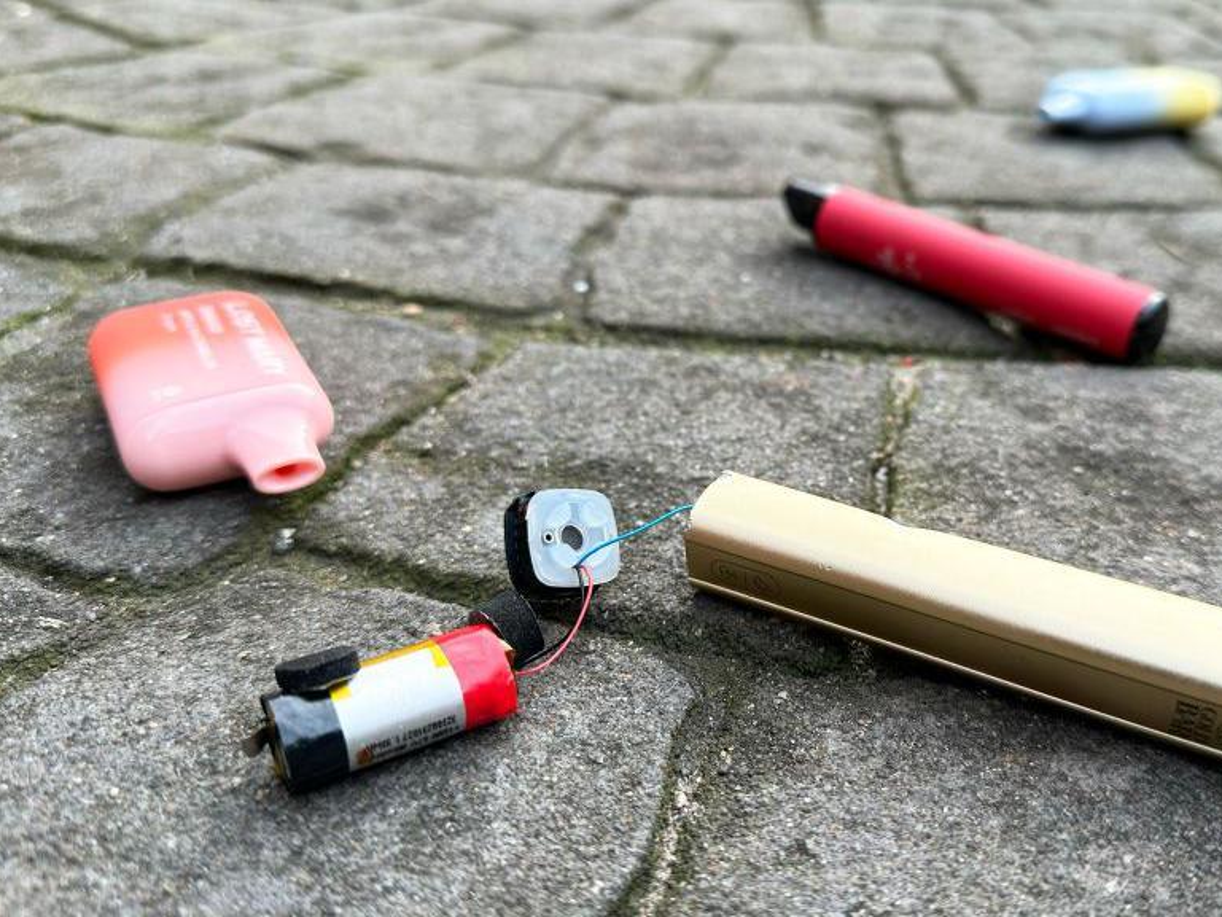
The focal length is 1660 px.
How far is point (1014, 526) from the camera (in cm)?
25.3
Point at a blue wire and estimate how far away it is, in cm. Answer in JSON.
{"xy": [632, 532], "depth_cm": 23.7}
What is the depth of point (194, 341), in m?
0.26
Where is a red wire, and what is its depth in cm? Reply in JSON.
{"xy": [573, 626], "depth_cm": 22.8}
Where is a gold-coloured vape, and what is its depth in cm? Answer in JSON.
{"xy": [1078, 642], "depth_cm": 21.0}
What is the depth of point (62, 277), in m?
0.31
